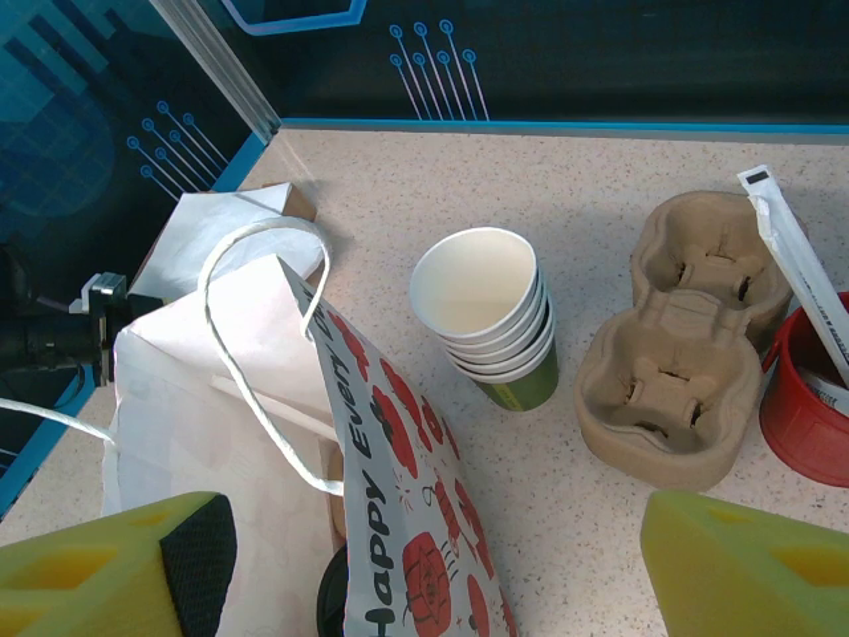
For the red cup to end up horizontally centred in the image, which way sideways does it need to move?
left
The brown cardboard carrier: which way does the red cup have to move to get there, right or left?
left
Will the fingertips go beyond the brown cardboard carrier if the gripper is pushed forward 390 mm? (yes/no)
yes
